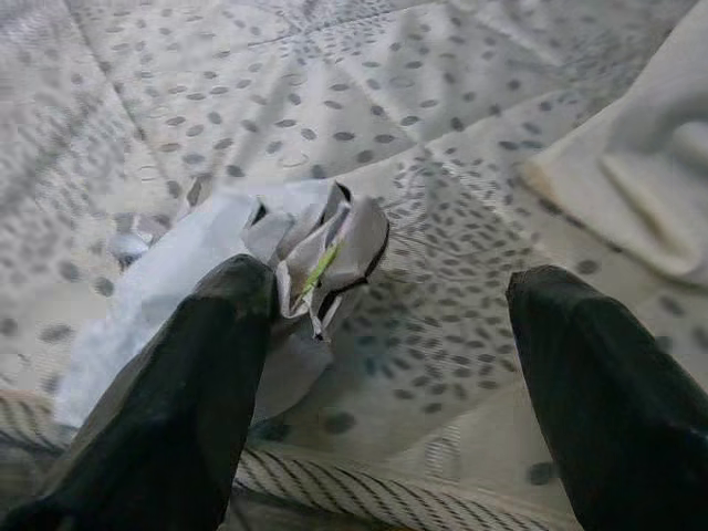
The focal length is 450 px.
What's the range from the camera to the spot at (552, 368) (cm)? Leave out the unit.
8.1
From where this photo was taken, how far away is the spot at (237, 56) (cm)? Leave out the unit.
22.0
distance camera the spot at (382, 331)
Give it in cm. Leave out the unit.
13.6
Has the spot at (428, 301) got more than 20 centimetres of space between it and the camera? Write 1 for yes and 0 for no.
0
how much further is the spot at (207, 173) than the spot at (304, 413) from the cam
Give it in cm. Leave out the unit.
5.4
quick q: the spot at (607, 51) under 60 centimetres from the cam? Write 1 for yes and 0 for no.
1
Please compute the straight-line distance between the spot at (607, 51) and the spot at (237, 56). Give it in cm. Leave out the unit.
19.3
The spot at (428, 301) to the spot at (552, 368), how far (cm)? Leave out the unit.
6.4
